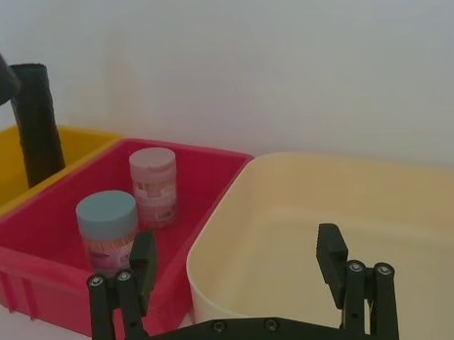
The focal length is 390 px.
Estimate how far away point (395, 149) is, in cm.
45.0
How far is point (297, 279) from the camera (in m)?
0.36
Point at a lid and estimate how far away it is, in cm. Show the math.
Position in the image: (106, 213)
Endpoints: (77, 219), (136, 212)
Size in pixels = √((136 − 77)² + (219 − 212)²) = 59 px
Real size ≈ 4.7 cm
Depth = focal length × real size ÷ size in pixels = 390 × 4.7 ÷ 59 = 31.1 cm
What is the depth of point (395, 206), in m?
0.41
